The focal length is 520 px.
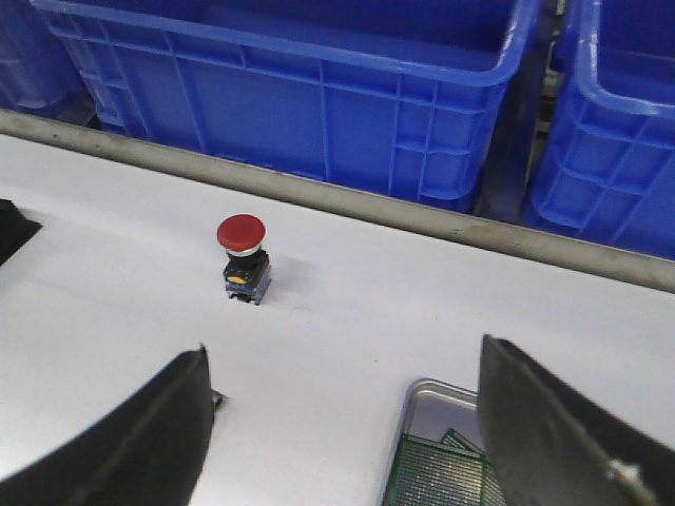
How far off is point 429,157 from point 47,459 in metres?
0.41

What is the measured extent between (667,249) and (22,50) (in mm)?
637

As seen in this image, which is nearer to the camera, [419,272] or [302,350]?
[302,350]

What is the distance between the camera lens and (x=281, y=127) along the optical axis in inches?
19.01

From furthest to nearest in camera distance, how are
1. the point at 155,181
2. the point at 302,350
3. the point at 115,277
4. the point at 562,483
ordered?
1. the point at 155,181
2. the point at 115,277
3. the point at 302,350
4. the point at 562,483

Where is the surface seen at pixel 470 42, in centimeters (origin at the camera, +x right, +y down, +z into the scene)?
(17.0, -24.7, 65.1)

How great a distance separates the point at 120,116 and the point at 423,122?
32.2 centimetres

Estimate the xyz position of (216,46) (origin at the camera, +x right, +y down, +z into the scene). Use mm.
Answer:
(-96, -159, 428)

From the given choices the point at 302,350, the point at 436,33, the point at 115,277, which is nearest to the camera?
the point at 302,350

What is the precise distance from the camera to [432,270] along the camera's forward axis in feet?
1.57

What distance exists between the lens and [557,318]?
0.44 meters

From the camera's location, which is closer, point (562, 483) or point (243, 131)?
point (562, 483)

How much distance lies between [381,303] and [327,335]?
0.06 m

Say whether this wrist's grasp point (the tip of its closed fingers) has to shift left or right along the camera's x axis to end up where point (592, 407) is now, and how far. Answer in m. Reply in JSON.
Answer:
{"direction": "right", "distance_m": 0.038}

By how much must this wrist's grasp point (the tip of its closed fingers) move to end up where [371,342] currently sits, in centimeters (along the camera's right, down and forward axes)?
(2.8, 5.1, 31.1)

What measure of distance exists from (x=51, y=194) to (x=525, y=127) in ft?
1.64

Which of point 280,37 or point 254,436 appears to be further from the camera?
point 280,37

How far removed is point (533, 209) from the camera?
0.47 metres

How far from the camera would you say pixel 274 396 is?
1.293ft

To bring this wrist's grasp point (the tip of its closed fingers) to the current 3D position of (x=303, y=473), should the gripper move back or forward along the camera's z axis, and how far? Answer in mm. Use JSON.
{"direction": "forward", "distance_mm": 239}

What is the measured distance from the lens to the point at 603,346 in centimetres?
42.6

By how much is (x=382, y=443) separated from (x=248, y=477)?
95 millimetres

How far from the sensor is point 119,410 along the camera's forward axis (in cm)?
8.8

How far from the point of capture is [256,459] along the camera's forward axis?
0.36 meters

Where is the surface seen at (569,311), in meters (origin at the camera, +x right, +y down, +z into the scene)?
(0.201, 0.061, 0.449)

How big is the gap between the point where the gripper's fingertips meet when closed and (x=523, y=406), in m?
0.04

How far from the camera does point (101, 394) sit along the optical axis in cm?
39.6
